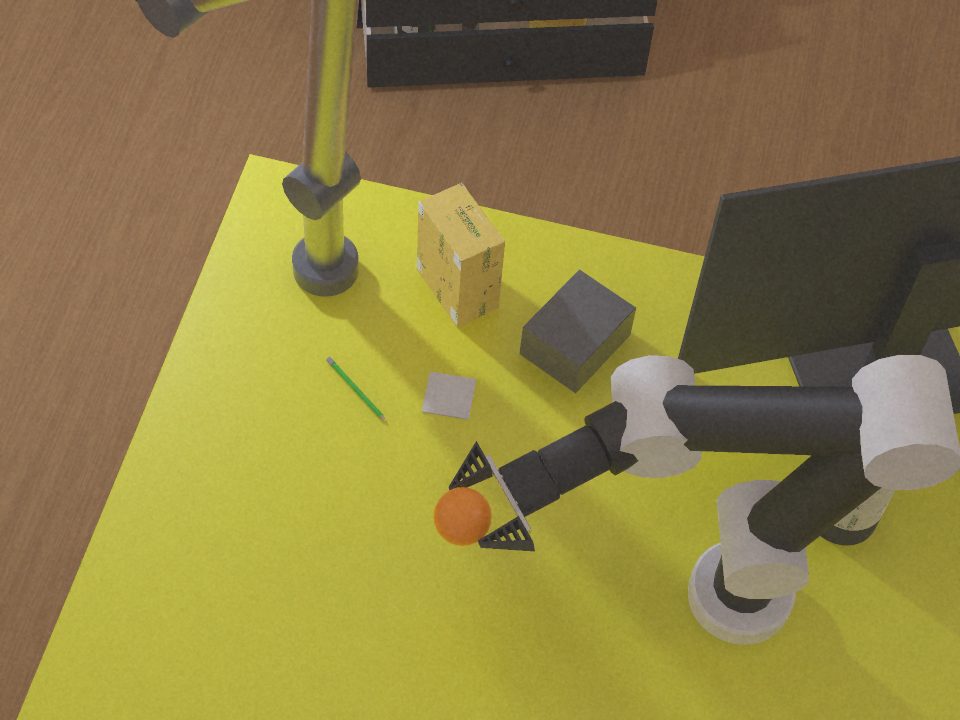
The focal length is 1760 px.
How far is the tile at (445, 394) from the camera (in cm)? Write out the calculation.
True span ≈ 5.9 cm
Endpoints: (426, 391), (472, 399)
Span in the image = √((472 − 426)² + (399 − 391)²) = 47 px
Distance from the camera = focal length × true span / span in the image = 1760 × 5.9 / 47 = 220.9 cm
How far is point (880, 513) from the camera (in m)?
2.08
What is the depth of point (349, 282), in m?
2.29
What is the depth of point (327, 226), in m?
2.19
